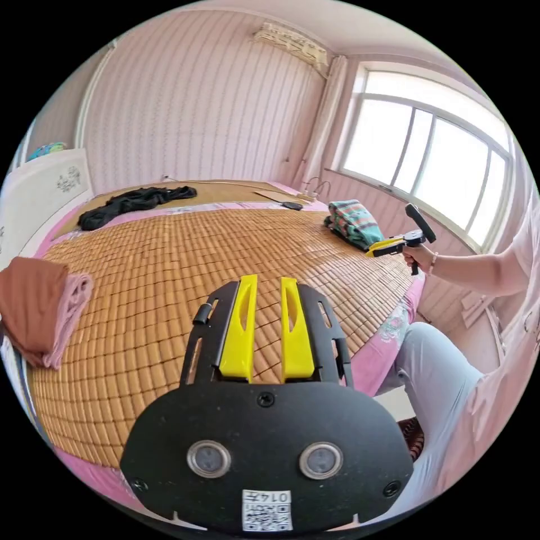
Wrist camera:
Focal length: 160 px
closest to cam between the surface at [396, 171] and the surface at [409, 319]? surface at [409, 319]
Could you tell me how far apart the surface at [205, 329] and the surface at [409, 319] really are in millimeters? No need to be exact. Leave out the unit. 662
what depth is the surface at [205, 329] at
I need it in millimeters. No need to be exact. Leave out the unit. 77
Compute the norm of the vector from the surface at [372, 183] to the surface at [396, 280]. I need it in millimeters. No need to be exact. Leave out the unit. 1586
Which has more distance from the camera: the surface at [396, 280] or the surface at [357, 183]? surface at [357, 183]
